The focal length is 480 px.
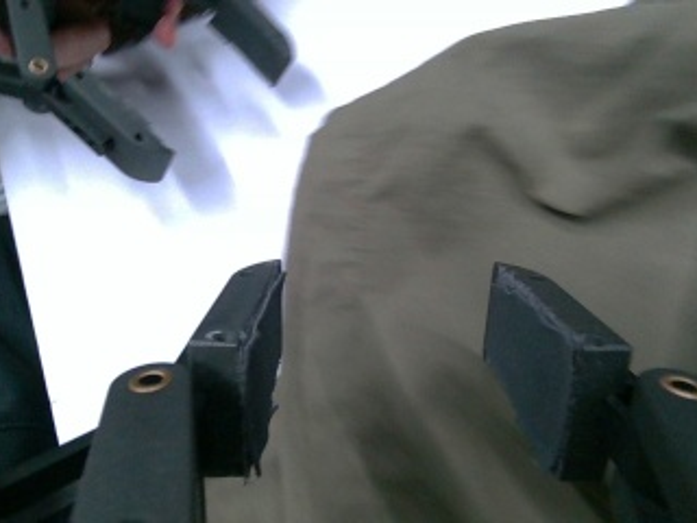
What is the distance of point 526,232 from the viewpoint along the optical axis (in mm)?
190

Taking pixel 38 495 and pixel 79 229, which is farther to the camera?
pixel 79 229

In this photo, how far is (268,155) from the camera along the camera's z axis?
0.232 meters

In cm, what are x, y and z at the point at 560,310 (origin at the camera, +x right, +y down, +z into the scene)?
(3.6, 0.8, 8.1)

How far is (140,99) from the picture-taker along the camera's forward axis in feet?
0.868

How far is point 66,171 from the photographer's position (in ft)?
0.786

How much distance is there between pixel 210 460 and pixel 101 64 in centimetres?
29.2

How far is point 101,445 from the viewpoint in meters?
0.053

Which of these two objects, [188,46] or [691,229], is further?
[188,46]

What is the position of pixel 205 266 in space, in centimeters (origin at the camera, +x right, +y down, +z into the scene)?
(-6.1, 0.2, 20.2)

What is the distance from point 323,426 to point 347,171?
0.364 feet

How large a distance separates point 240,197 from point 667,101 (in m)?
0.191

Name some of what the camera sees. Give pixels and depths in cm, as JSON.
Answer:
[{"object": "fabric", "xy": [584, 164], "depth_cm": 19.8}]

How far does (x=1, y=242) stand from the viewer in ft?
0.995

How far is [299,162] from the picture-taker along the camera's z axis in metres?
0.228

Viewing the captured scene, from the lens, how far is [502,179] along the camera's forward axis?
0.202m

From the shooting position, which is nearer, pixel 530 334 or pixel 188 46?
pixel 530 334

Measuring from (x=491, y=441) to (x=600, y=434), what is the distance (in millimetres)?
79
